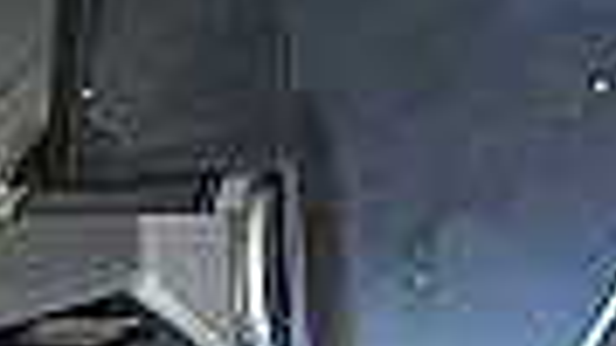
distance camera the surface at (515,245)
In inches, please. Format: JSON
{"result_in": 15.0}

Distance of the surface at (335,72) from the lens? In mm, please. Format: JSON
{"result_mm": 416}

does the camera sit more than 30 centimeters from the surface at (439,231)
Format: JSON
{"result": true}

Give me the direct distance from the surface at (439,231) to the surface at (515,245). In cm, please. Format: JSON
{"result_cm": 4.3}

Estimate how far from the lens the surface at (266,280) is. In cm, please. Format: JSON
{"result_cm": 32.5}

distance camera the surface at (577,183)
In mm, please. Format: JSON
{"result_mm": 383}

